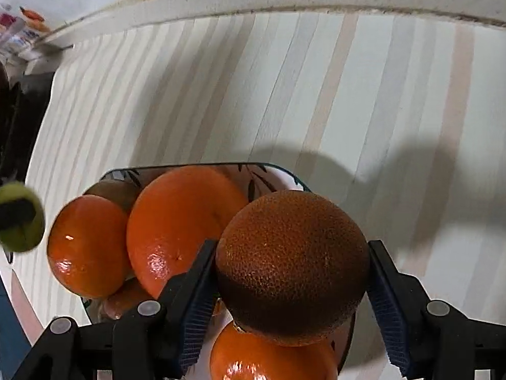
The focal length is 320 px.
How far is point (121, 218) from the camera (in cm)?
16.1
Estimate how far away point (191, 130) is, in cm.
25.0
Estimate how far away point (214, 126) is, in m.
0.240
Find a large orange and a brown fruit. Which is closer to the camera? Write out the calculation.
Large orange: at (187, 207), depth ≈ 14.0 cm
Brown fruit: at (290, 258), depth ≈ 8.9 cm
Depths: 8.9 < 14.0
Answer: brown fruit
